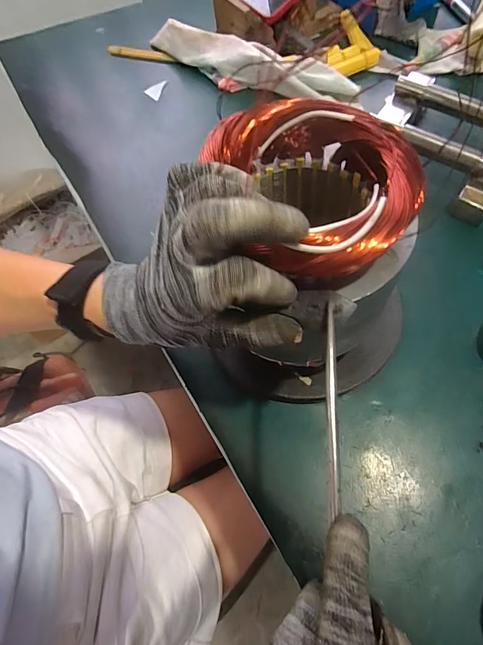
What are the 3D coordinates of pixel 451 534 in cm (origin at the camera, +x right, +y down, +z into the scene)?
(16.9, 17.0, 25.2)

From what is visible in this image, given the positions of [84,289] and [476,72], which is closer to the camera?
[84,289]

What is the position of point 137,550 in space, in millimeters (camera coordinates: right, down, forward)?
(-116, 265, 409)

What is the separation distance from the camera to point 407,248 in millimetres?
218

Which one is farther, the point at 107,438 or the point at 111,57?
the point at 111,57

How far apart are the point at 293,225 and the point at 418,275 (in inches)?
11.29

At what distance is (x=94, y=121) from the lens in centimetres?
52.1

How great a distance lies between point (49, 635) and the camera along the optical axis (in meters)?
0.31

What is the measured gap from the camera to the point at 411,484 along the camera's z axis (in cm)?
27.5

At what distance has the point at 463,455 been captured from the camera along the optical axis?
27.8cm

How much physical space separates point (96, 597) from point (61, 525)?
0.09 meters

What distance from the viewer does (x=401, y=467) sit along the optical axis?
0.28 metres

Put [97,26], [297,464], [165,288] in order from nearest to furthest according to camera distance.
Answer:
1. [165,288]
2. [297,464]
3. [97,26]

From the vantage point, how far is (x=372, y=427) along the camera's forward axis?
30.0cm

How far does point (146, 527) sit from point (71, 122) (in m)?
0.53

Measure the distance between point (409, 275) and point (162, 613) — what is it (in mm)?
462

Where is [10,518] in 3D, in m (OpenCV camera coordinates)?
(-0.194, 0.170, 0.320)

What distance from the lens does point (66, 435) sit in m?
0.47

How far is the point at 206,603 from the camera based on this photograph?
0.40m

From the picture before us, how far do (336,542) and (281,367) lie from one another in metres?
0.19

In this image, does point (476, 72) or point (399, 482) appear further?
point (476, 72)

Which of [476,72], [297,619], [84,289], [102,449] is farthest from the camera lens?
[476,72]

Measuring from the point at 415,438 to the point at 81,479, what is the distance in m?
0.38
